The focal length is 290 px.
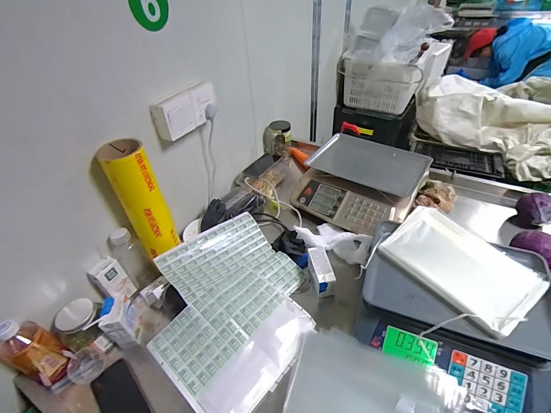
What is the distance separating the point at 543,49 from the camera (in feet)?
6.669

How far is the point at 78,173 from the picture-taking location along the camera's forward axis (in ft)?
2.117

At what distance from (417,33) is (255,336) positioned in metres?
1.608

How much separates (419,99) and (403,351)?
1.596 metres

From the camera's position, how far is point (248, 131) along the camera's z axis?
3.301 feet

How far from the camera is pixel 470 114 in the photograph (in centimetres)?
139.4

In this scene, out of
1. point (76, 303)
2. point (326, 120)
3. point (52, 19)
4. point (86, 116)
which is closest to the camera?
point (52, 19)

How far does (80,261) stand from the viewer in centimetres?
62.8

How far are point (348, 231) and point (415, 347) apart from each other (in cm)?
35.3

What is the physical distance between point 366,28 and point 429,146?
2.254 ft

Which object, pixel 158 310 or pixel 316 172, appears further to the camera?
pixel 316 172

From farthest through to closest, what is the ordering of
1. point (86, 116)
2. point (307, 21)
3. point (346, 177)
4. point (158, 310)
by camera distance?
point (307, 21) > point (346, 177) > point (158, 310) > point (86, 116)

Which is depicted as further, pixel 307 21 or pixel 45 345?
pixel 307 21

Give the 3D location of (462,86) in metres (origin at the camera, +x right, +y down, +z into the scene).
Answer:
(1.065, -0.683, 1.639)

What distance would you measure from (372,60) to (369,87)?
0.479 ft

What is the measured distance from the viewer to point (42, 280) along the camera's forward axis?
0.578 meters

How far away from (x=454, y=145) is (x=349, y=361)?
136.0 centimetres

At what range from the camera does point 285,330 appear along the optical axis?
619mm

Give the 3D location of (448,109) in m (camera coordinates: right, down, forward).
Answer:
(0.857, -0.480, 1.429)

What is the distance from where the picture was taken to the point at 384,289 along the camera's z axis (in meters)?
0.580

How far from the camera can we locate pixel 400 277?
1.972ft

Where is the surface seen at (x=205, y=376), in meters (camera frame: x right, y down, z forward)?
(-0.133, 0.324, 0.548)

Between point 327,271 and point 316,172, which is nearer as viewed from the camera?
point 327,271
